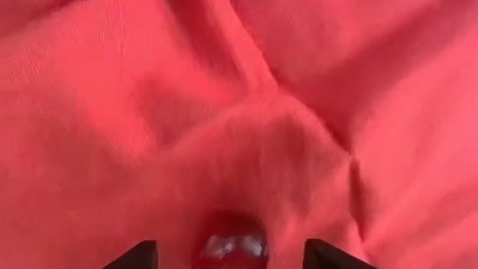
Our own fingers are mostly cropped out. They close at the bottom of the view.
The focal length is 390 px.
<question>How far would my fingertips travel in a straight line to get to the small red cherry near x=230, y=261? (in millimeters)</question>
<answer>8 millimeters</answer>
